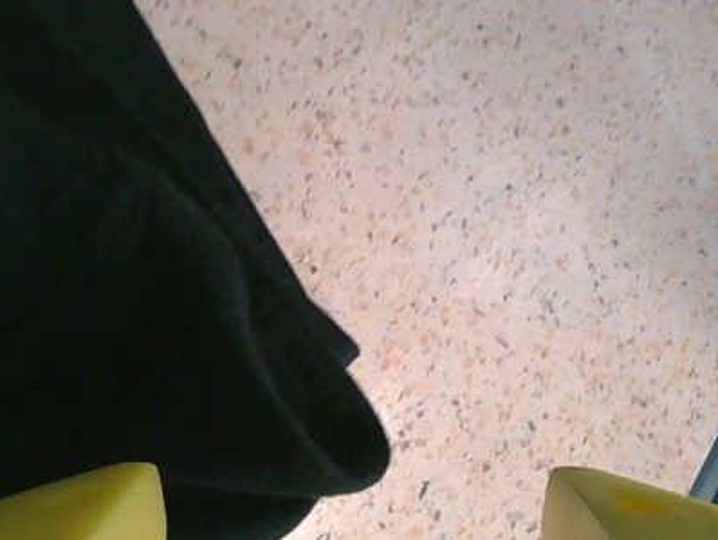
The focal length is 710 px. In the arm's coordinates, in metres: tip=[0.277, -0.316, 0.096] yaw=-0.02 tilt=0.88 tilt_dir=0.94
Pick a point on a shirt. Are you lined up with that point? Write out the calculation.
Shirt: at (38, 282)
Going straight down, the gripper lands at: (149, 455)
Offset right in the picture ≈ -0.029 m
Offset up in the picture ≈ 0.037 m
Picture right, in the arm's axes = (cos(yaw), sin(yaw)) = (cos(-0.02), sin(-0.02)) = (1.000, -0.020)
Picture up, in the arm's axes = (-sin(yaw), cos(yaw)) = (0.020, 1.000)
Move = offset right × picture right + offset up × picture up = -0.029 × (1.000, -0.020) + 0.037 × (0.020, 1.000) = (-0.028, 0.038) m
Target = tip + move = (0.277, -0.316) + (-0.028, 0.038) = (0.249, -0.278) m
Distance to move = √((-0.028)² + 0.038²) = 0.047 m
Lined up (within 0.02 m)? 0.047 ≥ 0.02, so no
